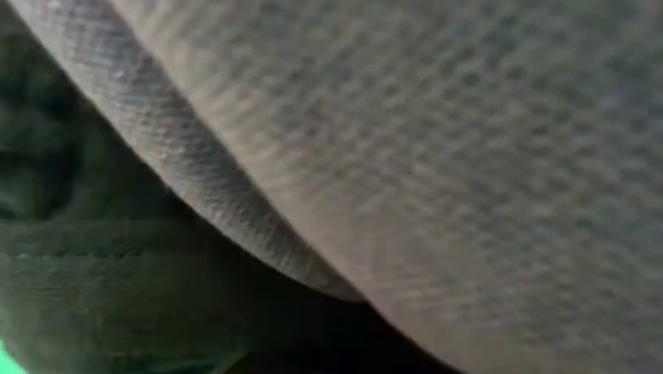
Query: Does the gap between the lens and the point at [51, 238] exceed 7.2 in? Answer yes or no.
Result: no
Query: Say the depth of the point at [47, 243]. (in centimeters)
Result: 7.8
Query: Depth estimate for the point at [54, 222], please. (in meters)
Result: 0.078
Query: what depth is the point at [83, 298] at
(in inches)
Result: 3.1
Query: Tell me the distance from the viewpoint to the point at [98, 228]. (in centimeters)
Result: 7.8
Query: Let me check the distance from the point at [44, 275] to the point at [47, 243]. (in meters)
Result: 0.006
